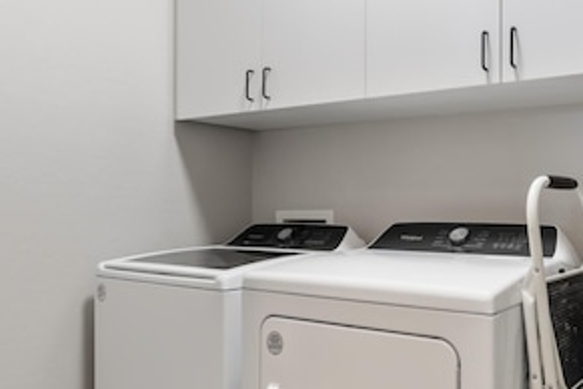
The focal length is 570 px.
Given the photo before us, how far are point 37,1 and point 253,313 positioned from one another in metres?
1.27

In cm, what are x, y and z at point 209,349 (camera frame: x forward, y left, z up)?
(170, 21, -44)

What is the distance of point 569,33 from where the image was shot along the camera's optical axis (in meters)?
1.37

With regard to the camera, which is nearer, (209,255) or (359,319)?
(359,319)

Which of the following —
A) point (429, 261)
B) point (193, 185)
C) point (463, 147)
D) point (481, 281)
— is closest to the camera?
point (481, 281)

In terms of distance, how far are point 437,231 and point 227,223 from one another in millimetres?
1063

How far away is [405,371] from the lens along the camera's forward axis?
1.25 meters

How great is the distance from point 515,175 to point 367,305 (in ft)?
2.87

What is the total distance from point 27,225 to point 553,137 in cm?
174

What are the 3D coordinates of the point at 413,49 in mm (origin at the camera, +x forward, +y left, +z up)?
(1700, -375, 440)

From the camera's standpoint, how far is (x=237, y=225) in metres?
2.71

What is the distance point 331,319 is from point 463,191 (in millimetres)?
863

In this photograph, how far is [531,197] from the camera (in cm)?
119

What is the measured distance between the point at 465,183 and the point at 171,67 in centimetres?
126

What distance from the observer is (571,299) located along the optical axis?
4.30ft

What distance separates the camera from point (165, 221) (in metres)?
2.42

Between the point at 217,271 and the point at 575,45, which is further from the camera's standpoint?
the point at 217,271

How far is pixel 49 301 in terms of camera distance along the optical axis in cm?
213

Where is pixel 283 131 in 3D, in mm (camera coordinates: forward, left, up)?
(2648, 14, 281)

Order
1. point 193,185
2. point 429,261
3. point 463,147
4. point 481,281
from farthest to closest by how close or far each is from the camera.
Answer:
point 193,185
point 463,147
point 429,261
point 481,281

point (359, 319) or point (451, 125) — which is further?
point (451, 125)

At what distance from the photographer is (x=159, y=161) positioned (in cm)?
241

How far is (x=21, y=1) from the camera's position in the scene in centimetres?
207
